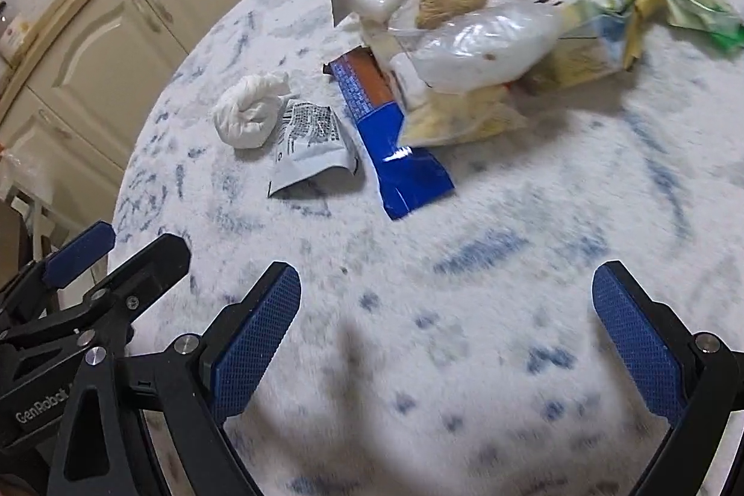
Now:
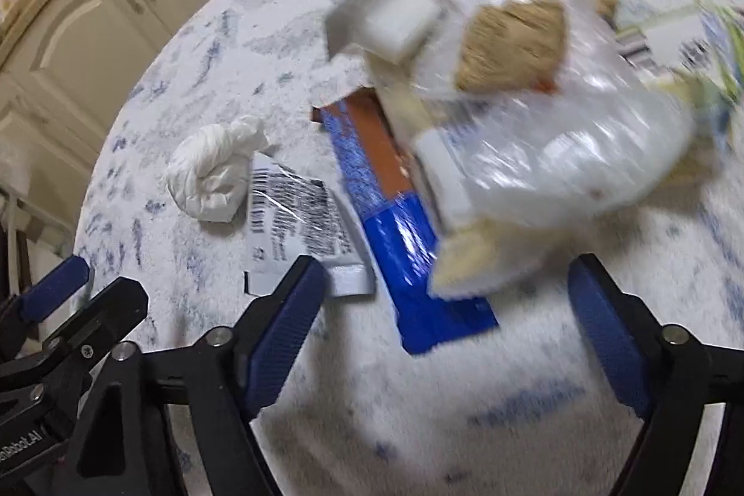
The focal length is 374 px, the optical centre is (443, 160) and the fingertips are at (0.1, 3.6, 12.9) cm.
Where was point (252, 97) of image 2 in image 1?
[277, 67]
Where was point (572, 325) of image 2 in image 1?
[514, 191]
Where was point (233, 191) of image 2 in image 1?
[264, 122]
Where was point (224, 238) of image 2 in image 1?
[255, 161]
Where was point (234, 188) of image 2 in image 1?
[265, 120]
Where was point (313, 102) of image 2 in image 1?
[324, 62]
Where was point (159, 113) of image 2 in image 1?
[198, 88]
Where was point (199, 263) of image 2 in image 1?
[233, 183]
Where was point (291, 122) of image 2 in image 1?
[308, 79]
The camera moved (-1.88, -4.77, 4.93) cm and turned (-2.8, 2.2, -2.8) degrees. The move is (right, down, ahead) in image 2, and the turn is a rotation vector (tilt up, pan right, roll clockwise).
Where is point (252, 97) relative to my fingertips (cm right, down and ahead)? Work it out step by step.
Same point in image 1: (277, 67)
Lens distortion: too large to triangulate
Depth by eye ≈ 17.5 cm
Right of the camera ≈ -9.9 cm
Down from the camera ≈ -3.3 cm
Offset = (right, down, depth) − fingertips = (-9.9, -3.3, 17.5) − (0.1, 3.6, 12.9) = (-10.0, -6.9, 4.6) cm
Between the fingers? no
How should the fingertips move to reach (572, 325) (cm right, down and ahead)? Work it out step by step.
Same point in image 1: (514, 191)
Lens distortion: too large to triangulate
Depth by eye ≈ 10.9 cm
Right of the camera ≈ 4.2 cm
Down from the camera ≈ 5.4 cm
Offset = (right, down, depth) − fingertips = (4.2, 5.4, 10.9) − (0.1, 3.6, 12.9) = (4.1, 1.8, -2.0) cm
Between the fingers? maybe
